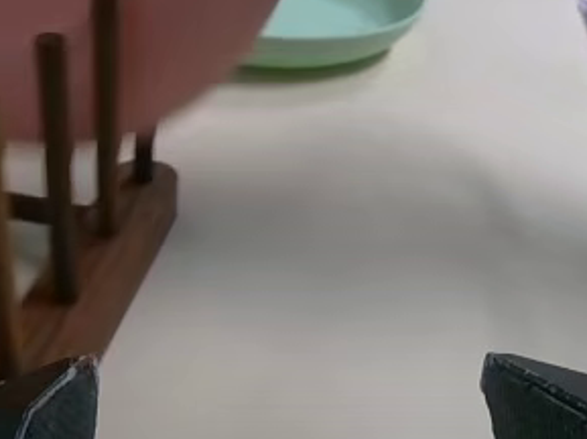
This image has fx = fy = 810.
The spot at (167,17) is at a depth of 0.25 metres.
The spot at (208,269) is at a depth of 0.27 metres.
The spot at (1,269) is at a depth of 0.19 metres.
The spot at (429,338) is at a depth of 0.26 metres.
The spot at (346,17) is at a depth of 0.50 metres.
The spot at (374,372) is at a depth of 0.24 metres.
